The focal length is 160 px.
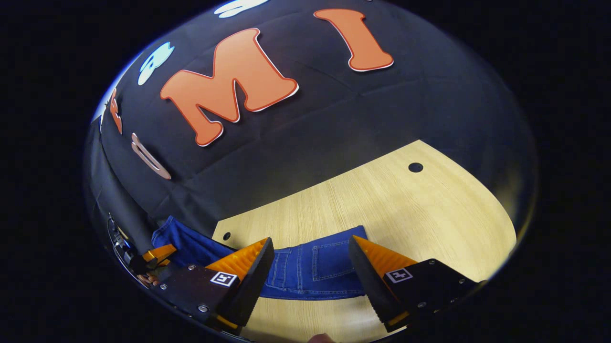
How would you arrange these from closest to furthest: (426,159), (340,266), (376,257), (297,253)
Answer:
1. (376,257)
2. (340,266)
3. (297,253)
4. (426,159)

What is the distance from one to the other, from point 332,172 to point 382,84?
390 millimetres

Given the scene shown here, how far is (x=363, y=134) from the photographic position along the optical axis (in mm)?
448

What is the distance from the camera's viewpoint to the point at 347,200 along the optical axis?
46.1 centimetres

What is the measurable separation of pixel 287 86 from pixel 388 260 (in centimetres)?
41.0

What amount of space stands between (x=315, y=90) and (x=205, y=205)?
0.711 m

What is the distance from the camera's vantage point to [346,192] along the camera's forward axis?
19.26 inches

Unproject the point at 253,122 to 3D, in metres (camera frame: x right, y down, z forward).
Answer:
(-0.145, -0.165, 0.374)

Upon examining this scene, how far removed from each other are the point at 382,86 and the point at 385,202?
0.381 m

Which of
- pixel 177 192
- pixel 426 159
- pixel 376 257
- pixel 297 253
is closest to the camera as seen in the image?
pixel 376 257

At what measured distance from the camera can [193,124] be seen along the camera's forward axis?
13.17 inches

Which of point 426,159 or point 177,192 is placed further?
point 177,192

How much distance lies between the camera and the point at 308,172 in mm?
540

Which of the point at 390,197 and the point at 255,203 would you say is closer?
the point at 390,197

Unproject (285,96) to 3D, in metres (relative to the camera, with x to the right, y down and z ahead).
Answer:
(-0.052, -0.226, 0.334)

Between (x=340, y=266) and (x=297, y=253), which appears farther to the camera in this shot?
(x=297, y=253)

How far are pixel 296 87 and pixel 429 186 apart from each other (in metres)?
0.473

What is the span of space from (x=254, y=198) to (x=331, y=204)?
1.074ft

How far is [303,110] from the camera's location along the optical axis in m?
0.371

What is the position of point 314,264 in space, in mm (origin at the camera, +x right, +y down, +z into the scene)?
(19, 231, 292)

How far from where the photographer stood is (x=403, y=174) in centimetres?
41.9

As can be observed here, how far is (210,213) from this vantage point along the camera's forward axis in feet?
2.139

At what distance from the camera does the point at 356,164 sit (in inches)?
21.27
